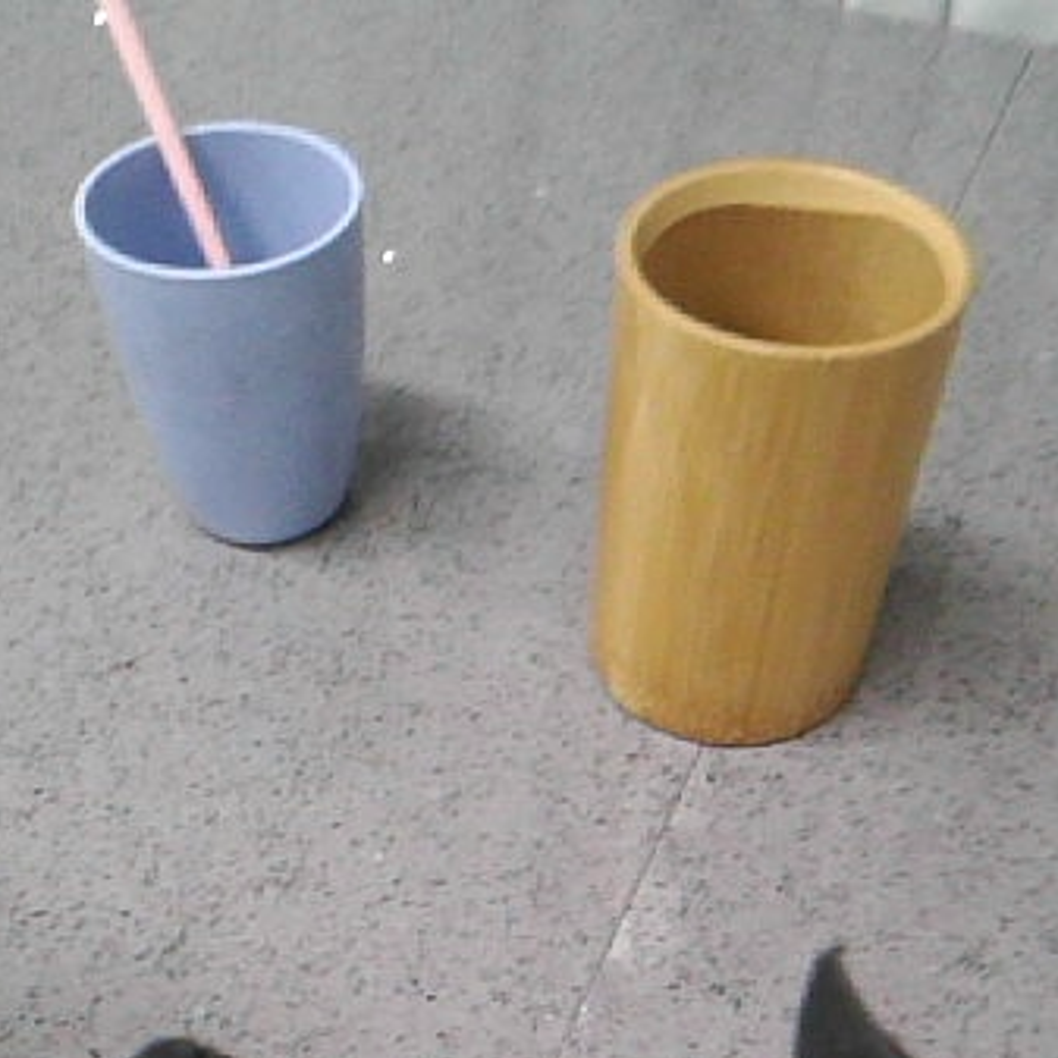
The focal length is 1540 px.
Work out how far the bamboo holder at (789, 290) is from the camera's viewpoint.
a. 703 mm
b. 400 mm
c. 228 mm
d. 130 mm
b. 400 mm
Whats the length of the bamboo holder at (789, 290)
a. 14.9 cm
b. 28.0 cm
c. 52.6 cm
a. 14.9 cm
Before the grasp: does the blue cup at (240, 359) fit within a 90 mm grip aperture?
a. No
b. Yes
b. Yes
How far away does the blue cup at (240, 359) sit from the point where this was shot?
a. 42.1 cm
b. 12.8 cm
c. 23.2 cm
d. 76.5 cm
a. 42.1 cm
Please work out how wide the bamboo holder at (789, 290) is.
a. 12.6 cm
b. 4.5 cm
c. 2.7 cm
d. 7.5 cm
d. 7.5 cm
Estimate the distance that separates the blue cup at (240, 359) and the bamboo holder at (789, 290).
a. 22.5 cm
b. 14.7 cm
b. 14.7 cm
